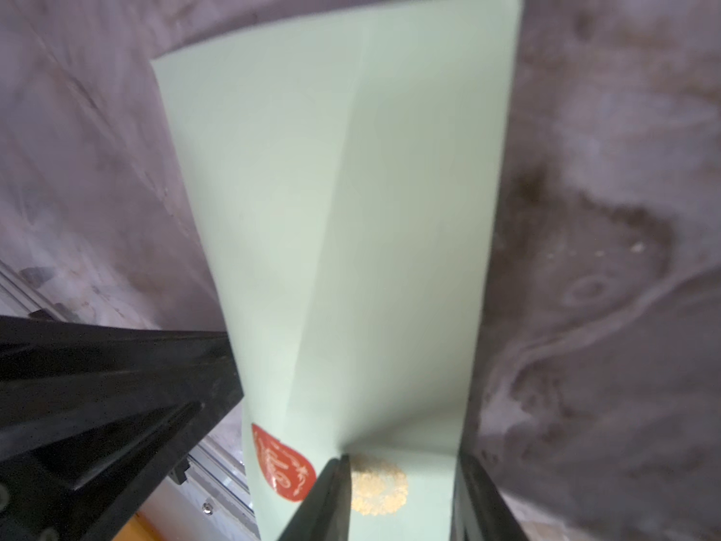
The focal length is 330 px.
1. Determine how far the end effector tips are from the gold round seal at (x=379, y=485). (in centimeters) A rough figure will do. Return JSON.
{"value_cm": 1}
